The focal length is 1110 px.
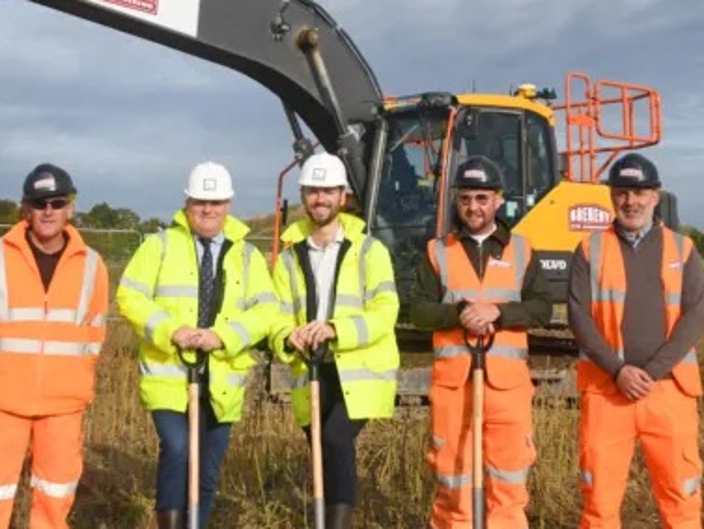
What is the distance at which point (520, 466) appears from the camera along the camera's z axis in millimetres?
5246

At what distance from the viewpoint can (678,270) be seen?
5.19 meters

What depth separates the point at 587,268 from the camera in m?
5.28

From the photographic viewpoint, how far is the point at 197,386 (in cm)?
490

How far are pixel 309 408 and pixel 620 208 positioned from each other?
1721 mm

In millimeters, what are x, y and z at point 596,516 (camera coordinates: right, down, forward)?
(1077, 1114, 5231)

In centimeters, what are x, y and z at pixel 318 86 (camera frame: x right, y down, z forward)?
(-30, -158, 978)

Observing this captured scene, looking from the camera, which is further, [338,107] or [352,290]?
[338,107]

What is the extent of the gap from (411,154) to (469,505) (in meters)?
5.27

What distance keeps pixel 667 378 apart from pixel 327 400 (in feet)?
4.94

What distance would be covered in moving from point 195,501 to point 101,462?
11.7 ft

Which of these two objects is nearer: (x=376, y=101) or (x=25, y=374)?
(x=25, y=374)

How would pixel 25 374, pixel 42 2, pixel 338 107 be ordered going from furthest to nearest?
pixel 338 107 > pixel 42 2 > pixel 25 374

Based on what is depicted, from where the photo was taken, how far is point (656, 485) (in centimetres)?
522

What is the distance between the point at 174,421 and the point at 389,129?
5490 mm

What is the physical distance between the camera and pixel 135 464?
8192 millimetres

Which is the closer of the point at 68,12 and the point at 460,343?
the point at 460,343

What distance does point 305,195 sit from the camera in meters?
5.18

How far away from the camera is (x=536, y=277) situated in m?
5.44

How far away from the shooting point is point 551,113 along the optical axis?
10.6 m

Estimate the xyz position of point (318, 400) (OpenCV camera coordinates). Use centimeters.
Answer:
(-17, 63, 525)

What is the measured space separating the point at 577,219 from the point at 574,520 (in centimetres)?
389

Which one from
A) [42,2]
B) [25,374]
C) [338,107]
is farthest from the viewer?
[338,107]
